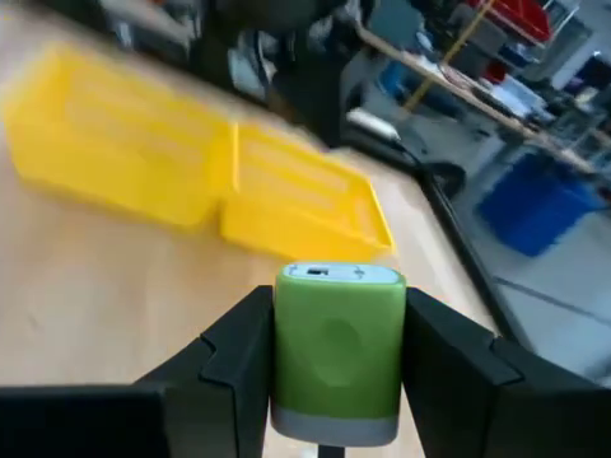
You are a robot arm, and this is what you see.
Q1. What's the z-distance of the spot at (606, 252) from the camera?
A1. 4262 mm

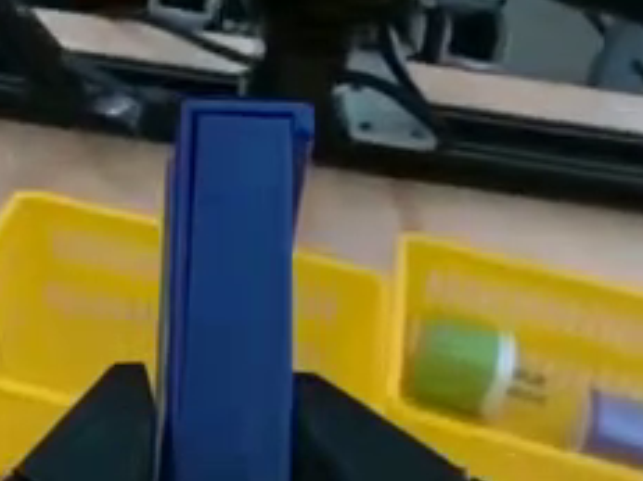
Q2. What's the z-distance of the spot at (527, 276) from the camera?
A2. 392 mm

